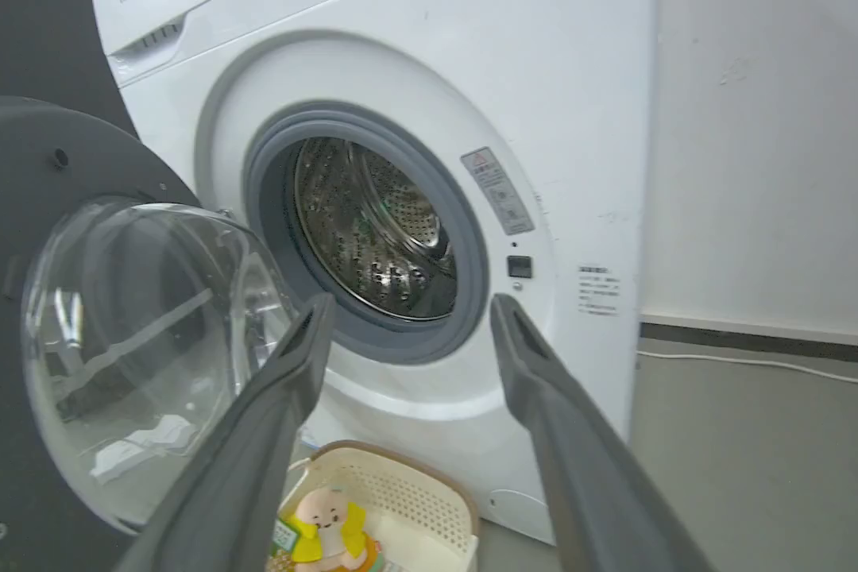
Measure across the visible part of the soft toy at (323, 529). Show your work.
Physical size ≈ 9.5 cm
Edges: (296, 531), (362, 527)
Size in pixels = √((362 - 296)² + (531 - 527)²) = 66 px
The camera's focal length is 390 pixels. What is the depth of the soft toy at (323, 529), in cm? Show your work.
Distance = focal length × physical size / size in pixels = 390 × 9.5 / 66 = 56.1 cm
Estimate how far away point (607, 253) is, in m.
0.291
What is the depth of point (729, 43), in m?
0.563
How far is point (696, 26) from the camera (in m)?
0.573
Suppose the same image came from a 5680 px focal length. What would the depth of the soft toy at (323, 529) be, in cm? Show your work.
Distance = focal length × physical size / size in pixels = 5680 × 9.5 / 66 = 817.6 cm
